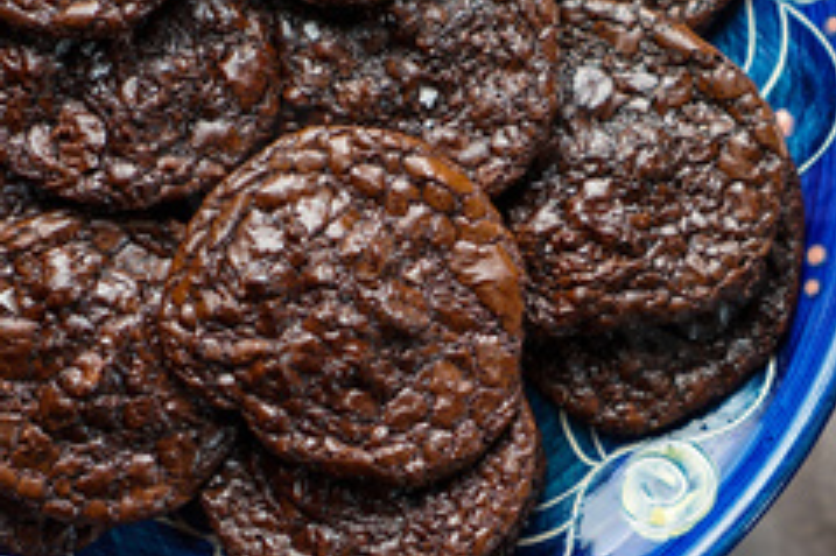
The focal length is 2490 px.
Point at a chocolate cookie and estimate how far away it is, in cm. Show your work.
Position in the image: (351, 305)
Endpoints: (215, 190), (501, 431)
Span in pixels = sqrt((501 - 215)^2 + (431 - 190)^2) = 374 px
Real span ≈ 7.4 cm
Distance = focal length * real span / span in pixels = 2490 * 7.4 / 374 = 49.3 cm
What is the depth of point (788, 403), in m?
0.514
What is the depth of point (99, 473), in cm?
50.3
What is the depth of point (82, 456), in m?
0.505
